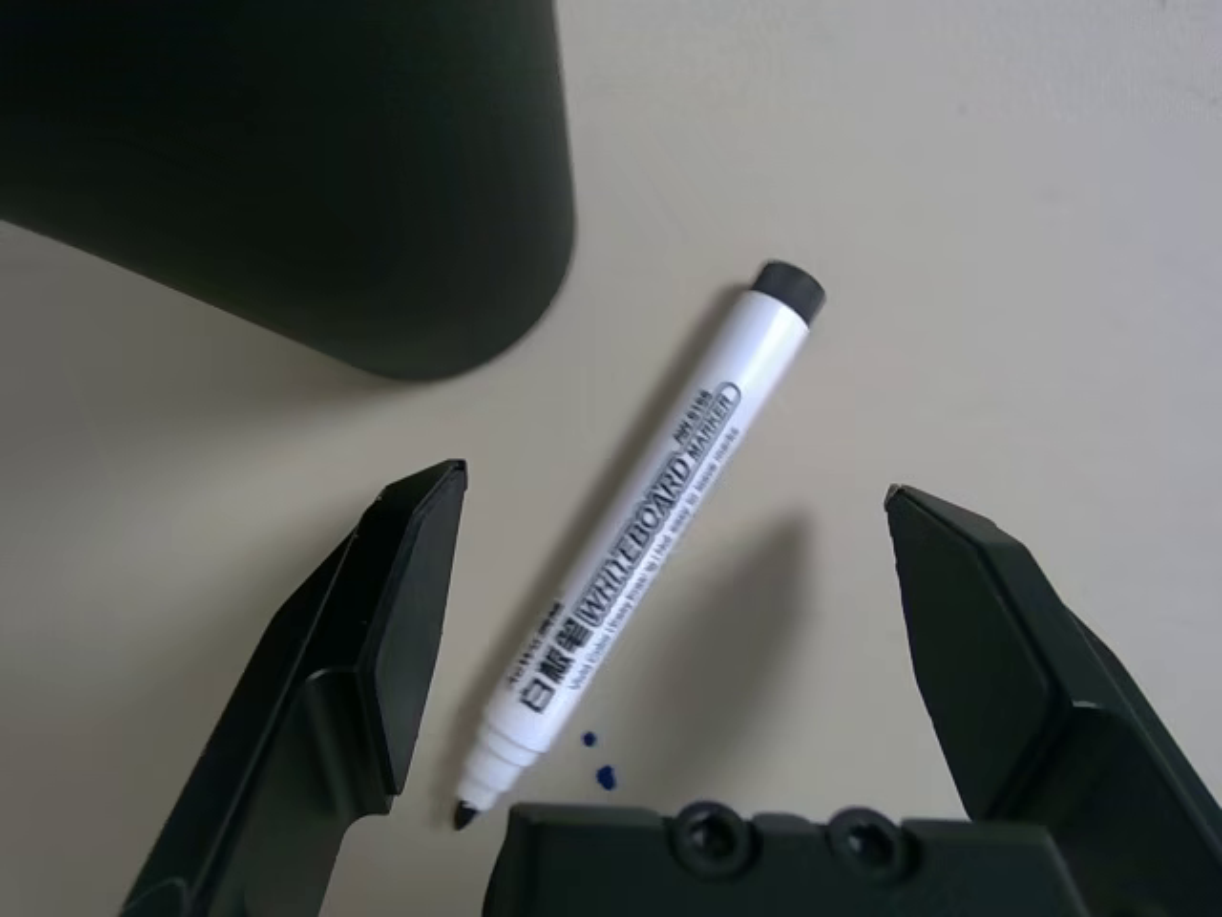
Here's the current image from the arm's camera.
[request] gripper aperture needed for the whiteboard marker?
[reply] 14 millimeters
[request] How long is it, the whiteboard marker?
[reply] 126 millimeters
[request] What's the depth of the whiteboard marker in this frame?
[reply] 140 millimeters
